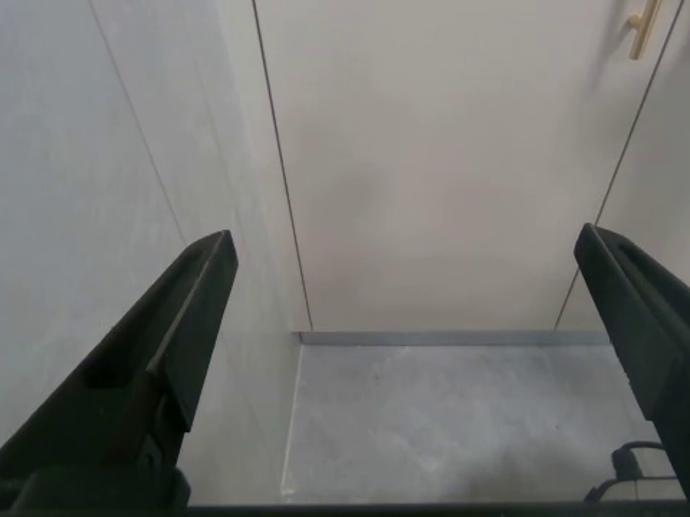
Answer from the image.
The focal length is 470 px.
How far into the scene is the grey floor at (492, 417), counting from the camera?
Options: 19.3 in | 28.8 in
28.8 in
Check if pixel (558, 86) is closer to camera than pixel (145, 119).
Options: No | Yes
No
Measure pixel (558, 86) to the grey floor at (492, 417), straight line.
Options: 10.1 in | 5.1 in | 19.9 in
19.9 in
